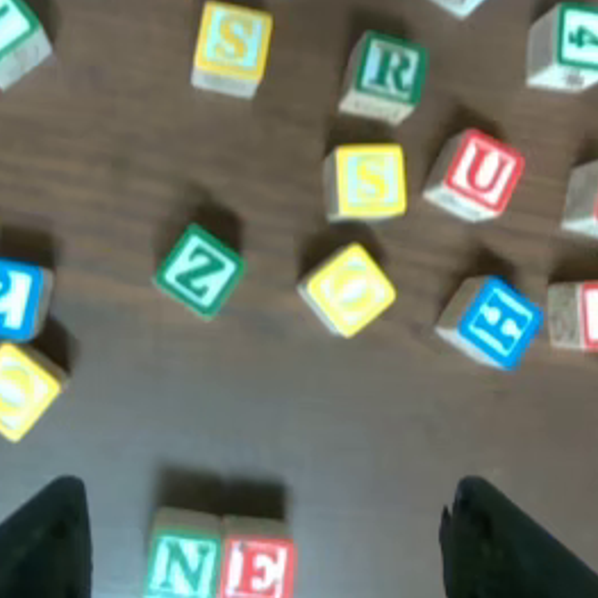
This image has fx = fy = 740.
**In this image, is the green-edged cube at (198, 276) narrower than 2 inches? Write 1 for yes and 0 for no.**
1

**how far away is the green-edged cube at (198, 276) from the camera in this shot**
approximately 12.2 inches

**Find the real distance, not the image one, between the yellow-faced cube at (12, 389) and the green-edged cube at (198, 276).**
approximately 3.5 inches

